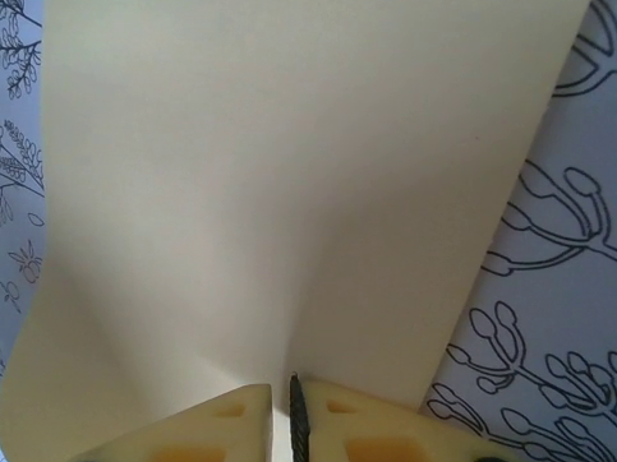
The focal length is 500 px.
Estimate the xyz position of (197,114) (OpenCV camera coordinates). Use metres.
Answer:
(-0.020, -0.021, 0.088)

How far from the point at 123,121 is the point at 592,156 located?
0.267ft

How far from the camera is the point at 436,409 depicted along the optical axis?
0.081 m

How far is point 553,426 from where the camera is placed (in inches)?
2.84

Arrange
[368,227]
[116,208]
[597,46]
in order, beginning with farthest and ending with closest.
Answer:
[116,208] > [368,227] > [597,46]

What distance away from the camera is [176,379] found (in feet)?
0.371

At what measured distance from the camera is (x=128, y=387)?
12.4 centimetres

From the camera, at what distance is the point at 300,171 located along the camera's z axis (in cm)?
8.0

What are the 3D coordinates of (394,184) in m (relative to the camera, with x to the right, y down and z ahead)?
(0.012, -0.007, 0.073)

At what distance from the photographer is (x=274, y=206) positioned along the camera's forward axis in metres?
0.085

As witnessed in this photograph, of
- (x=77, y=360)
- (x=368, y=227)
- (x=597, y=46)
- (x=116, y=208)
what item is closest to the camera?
(x=597, y=46)

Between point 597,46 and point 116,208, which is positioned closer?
point 597,46

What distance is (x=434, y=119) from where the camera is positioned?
67 mm

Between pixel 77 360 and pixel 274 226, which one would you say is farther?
pixel 77 360

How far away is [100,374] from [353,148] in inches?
3.79

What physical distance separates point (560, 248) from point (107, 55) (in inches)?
3.37

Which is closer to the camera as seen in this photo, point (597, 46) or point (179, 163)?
point (597, 46)

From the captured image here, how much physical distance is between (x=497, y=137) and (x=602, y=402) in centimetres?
3.8

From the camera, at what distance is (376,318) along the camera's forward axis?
8.1cm

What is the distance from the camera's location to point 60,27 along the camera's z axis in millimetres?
99

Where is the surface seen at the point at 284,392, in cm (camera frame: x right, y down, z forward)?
(-0.5, 3.1, 9.7)
